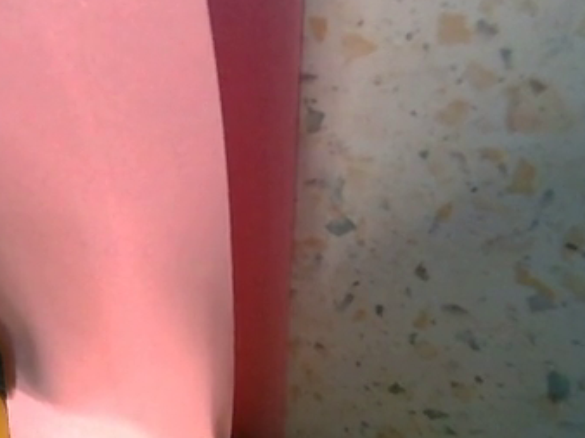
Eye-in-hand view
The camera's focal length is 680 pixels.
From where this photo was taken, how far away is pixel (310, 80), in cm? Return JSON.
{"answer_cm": 7.1}
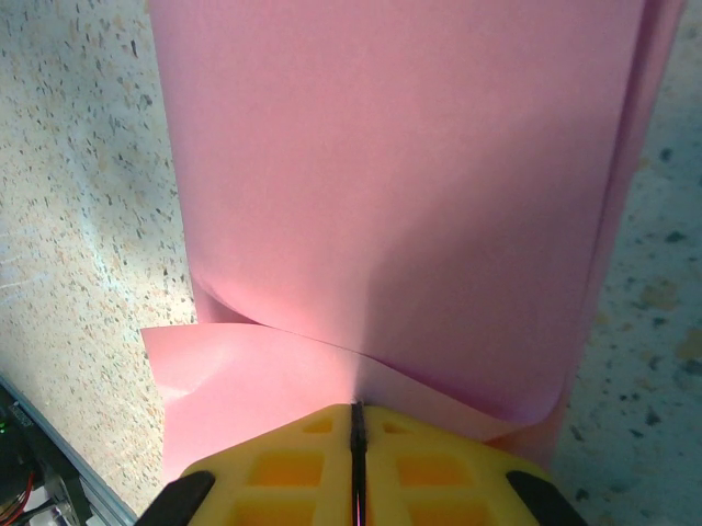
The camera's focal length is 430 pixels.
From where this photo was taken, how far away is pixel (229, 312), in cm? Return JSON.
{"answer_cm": 11.0}
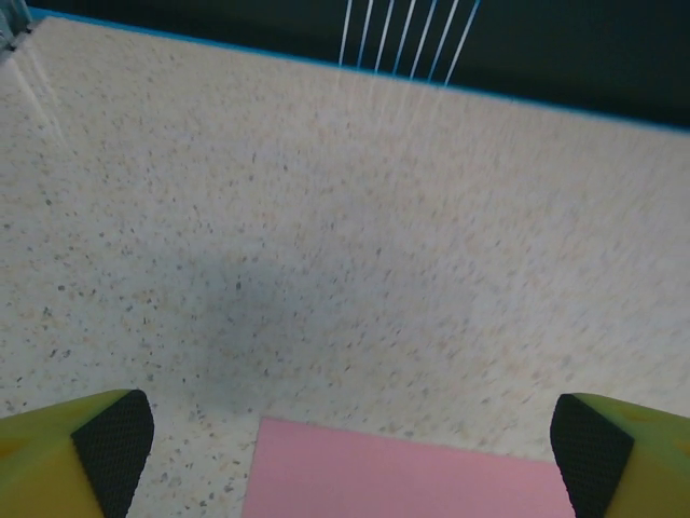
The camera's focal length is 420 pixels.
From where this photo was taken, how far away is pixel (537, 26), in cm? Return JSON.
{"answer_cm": 39.1}
